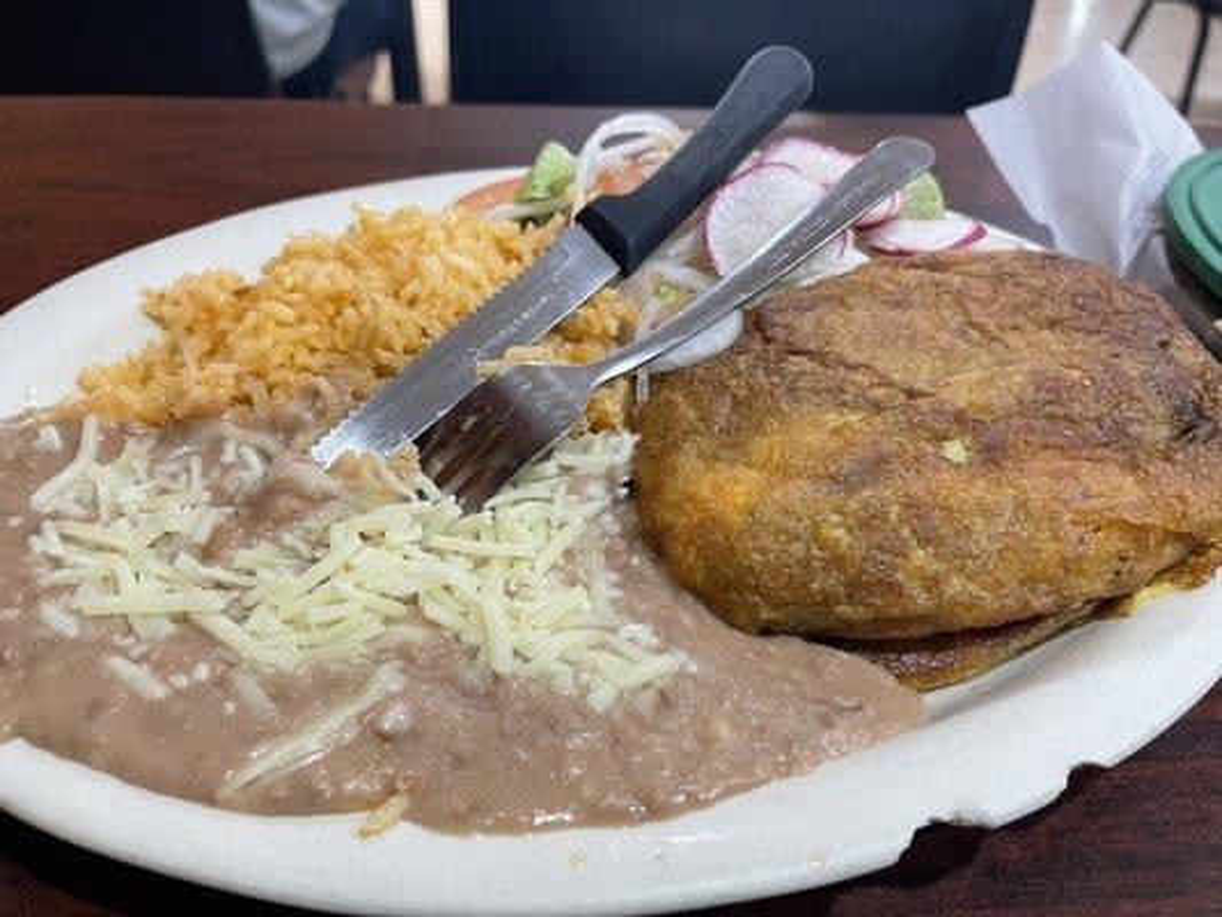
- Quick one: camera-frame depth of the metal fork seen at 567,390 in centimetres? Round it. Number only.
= 44
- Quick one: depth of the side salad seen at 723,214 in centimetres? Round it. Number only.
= 50
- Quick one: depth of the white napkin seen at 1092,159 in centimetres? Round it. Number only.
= 59
